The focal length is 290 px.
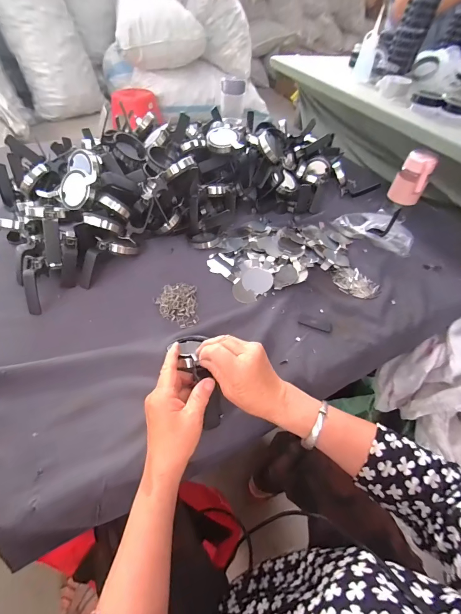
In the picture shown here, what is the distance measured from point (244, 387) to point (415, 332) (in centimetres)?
35.7

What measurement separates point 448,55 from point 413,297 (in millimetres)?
911

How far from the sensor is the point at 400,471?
31.1cm

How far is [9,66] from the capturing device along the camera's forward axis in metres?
1.997

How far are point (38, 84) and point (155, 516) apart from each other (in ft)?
9.082

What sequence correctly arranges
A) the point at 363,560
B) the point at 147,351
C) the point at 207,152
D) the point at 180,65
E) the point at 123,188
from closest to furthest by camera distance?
1. the point at 363,560
2. the point at 147,351
3. the point at 123,188
4. the point at 207,152
5. the point at 180,65

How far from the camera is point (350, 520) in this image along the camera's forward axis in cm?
39.5

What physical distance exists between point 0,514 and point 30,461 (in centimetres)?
5.2

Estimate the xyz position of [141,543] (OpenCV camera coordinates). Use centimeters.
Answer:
(-8.4, 22.2, 27.4)

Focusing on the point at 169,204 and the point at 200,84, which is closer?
the point at 169,204

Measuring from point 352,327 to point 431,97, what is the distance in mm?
583

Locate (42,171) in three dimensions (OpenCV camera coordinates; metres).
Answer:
(-0.366, -0.264, 0.571)

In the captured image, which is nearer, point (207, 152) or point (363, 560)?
point (363, 560)

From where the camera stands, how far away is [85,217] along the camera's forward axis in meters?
0.507

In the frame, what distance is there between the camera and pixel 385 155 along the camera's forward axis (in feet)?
2.879

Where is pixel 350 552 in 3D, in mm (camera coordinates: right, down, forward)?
(120, 247, 294)

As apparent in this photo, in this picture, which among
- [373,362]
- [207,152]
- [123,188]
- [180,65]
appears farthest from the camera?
[180,65]

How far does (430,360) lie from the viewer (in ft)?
2.113

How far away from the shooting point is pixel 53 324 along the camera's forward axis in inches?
18.22

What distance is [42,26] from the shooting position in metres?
1.808

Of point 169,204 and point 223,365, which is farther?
point 169,204

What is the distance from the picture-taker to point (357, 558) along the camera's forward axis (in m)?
0.274

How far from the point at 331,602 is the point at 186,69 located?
2.718 metres
